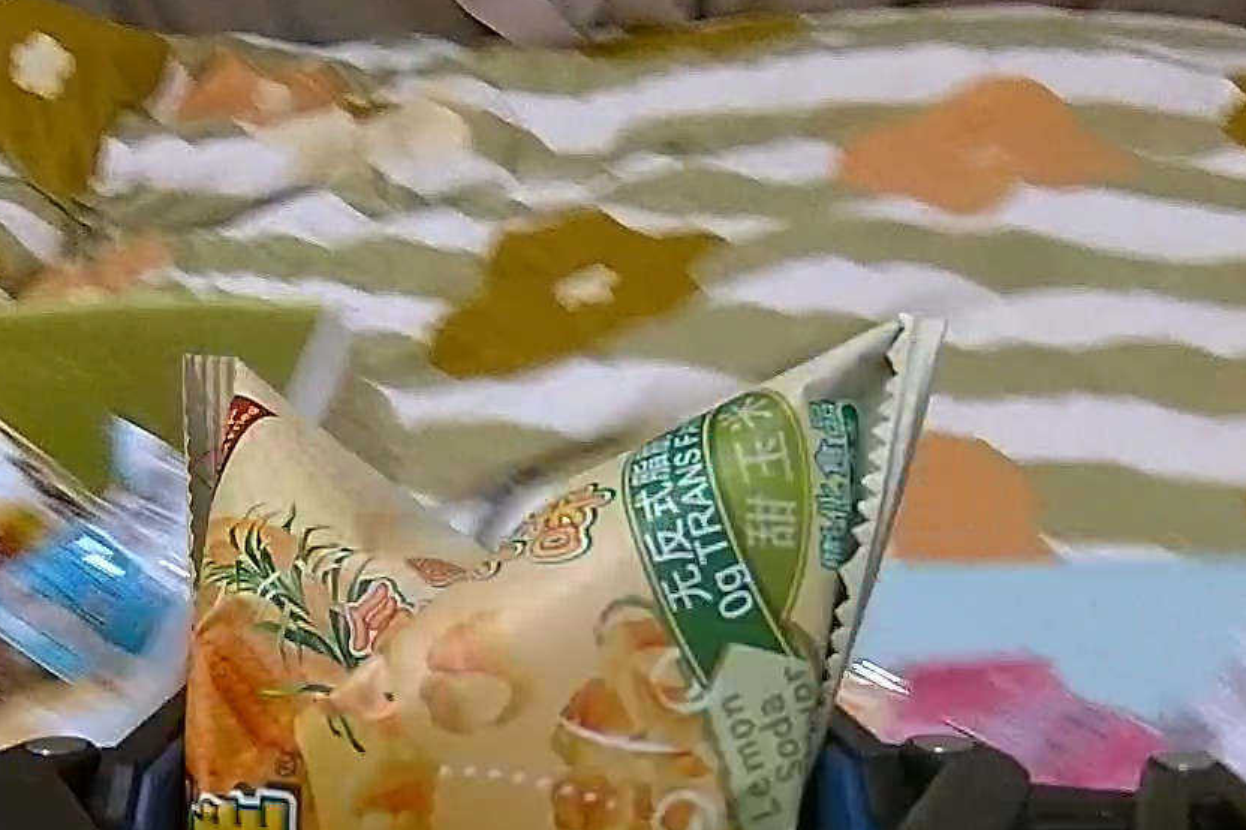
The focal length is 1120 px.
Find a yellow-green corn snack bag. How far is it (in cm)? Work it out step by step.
Position in the image: (517, 685)
Endpoints: (189, 660), (848, 663)
Size in the image = sqrt((848 - 189)^2 + (663 - 660)^2) = 659 px
Real size: about 6.7 cm
Depth = focal length * real size / size in the image = 1120 * 6.7 / 659 = 11.4 cm
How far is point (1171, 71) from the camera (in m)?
0.97
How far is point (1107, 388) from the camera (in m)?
0.71
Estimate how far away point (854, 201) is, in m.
0.93
